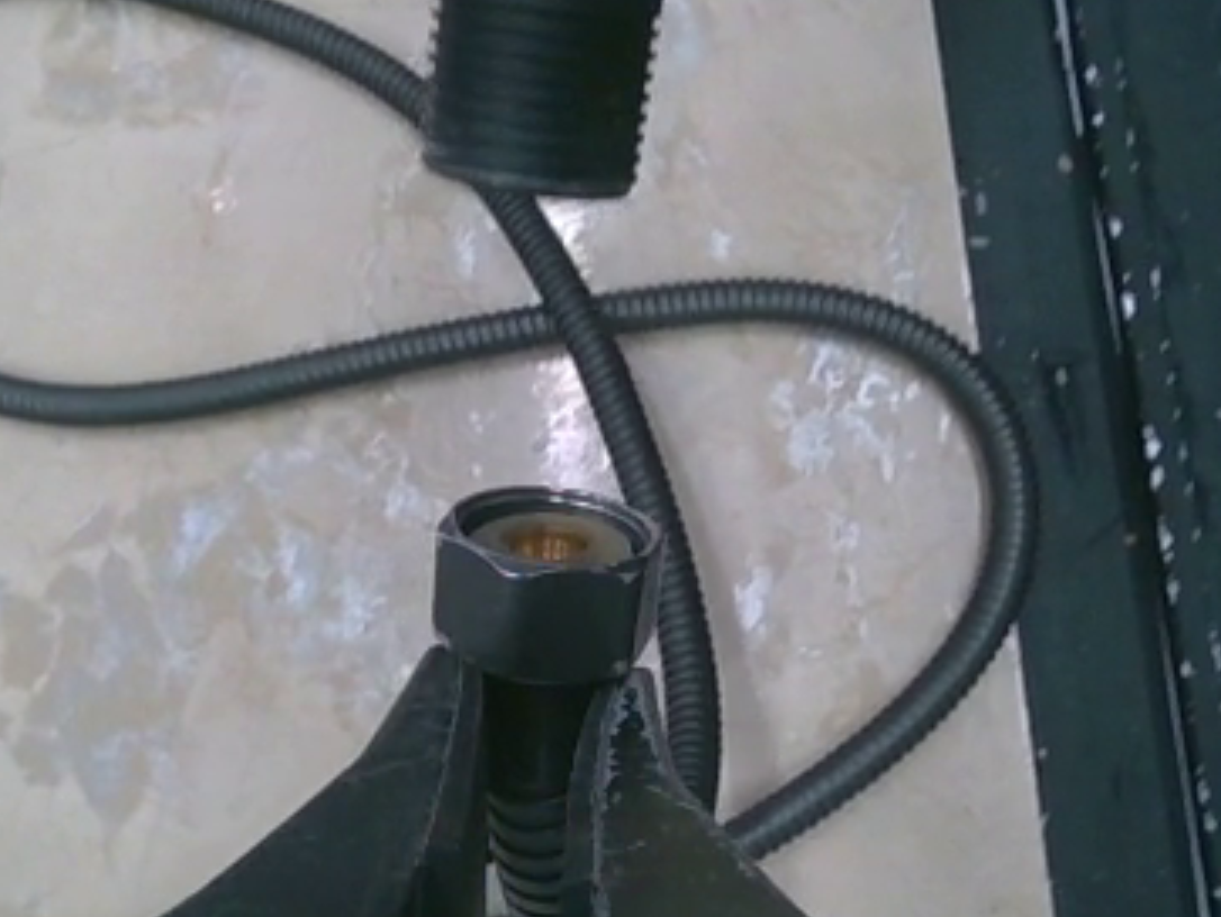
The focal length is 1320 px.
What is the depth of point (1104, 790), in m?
0.350
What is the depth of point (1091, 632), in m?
0.358
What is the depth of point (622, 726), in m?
0.120
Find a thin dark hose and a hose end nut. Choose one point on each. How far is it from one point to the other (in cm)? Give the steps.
Thin dark hose: pixel (571, 318), depth ≈ 38.4 cm
Hose end nut: pixel (541, 571), depth ≈ 12.8 cm
Offset in the image plane ≈ 5.5 cm
Depth offset = 38.4 - 12.8 = 25.6 cm
Distance = √(offset in the image plane² + depth offset²) = √(5.5² + 25.6²) = 26.2 cm
